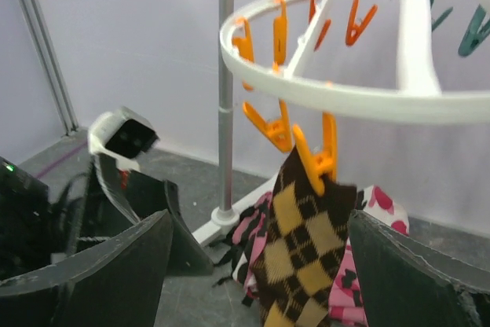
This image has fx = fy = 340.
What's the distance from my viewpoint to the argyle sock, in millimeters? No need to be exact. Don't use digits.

Two hundred ninety-one millimetres.

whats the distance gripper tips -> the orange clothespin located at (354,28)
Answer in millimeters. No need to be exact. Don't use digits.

Three hundred eighty-nine millimetres.

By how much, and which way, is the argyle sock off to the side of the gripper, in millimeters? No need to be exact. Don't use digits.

Right thirty-two millimetres.

